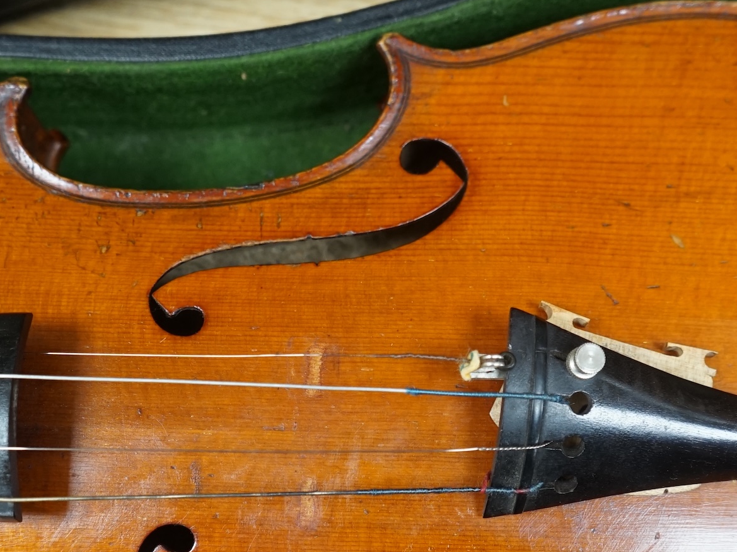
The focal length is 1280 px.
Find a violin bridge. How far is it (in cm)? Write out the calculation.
Location: (648, 356)
Edges: (540, 300), (701, 484)
Span in pixels = sqrt((701 - 540)^2 + (484 - 300)^2) = 244 px
Actual span ≈ 4.9 cm
Depth = focal length * actual span / span in pixels = 1280 * 4.9 / 244 = 25.7 cm
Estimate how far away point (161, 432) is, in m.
0.27
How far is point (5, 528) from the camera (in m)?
0.27
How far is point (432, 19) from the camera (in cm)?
29.5
